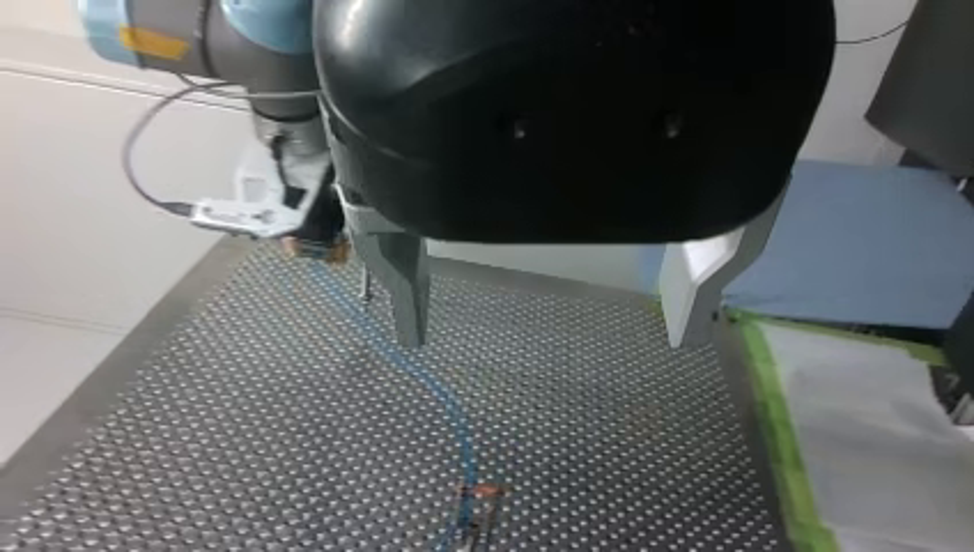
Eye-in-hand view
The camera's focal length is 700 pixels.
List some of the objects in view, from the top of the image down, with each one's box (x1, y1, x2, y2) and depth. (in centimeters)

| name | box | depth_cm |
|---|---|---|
| blue cloth | [726, 161, 974, 329] | 125.1 |
| white sheet | [760, 324, 974, 552] | 85.5 |

